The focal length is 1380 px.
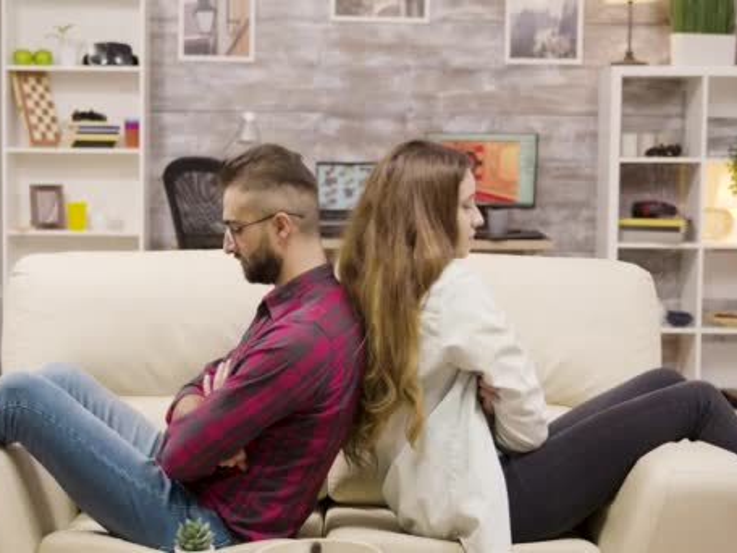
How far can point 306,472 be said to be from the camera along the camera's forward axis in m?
2.72

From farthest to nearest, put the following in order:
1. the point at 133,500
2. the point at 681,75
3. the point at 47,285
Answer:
the point at 681,75 → the point at 47,285 → the point at 133,500

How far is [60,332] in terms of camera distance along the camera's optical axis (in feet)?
11.2

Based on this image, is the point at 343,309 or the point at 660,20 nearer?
the point at 343,309

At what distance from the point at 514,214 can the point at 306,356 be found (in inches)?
180

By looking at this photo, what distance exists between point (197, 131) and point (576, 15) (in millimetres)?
2011

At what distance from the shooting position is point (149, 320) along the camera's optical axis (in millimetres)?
3466

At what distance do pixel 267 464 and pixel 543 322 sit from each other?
1.02 meters

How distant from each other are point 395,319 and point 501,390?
0.83 ft

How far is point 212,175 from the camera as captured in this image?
21.4 ft

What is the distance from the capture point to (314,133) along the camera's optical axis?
23.1 feet

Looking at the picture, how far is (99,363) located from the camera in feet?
11.3

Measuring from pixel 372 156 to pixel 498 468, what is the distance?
4454mm

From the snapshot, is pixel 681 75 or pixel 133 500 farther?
pixel 681 75

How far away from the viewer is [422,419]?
2729 mm

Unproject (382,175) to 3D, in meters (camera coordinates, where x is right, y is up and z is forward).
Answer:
(0.03, 0.21, 2.80)

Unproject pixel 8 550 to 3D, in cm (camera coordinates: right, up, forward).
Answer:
(-71, -54, 271)

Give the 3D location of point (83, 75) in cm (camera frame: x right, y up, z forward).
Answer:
(-145, 102, 695)

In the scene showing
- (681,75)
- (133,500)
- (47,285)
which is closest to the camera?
(133,500)

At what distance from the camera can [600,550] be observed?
9.38 ft

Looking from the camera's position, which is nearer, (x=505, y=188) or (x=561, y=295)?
(x=561, y=295)

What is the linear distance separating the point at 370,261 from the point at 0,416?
0.80 meters

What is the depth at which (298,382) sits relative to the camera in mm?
2631
